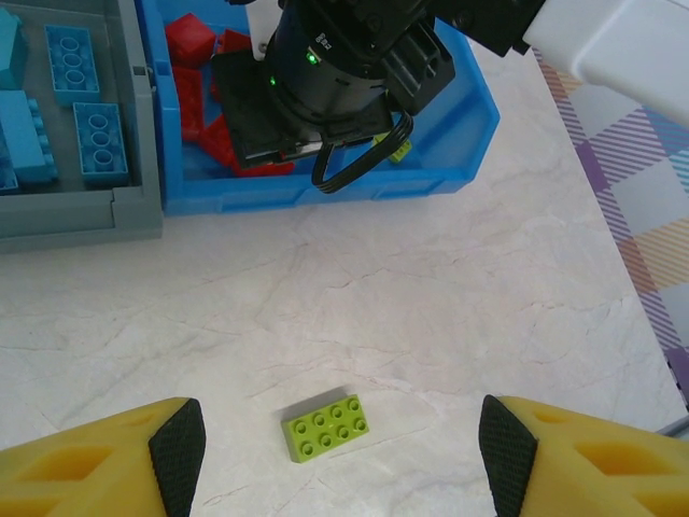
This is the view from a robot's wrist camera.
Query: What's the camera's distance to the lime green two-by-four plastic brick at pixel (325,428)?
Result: 32.9 cm
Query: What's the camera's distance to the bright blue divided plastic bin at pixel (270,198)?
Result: 35.2 cm
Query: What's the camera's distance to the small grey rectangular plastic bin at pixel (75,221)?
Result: 27.5 cm
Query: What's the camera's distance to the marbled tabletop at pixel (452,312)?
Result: 44.2 cm
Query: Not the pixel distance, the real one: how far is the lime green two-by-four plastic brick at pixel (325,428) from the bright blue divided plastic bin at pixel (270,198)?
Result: 18.9 cm
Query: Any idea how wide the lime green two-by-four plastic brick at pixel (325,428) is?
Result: 3.1 cm
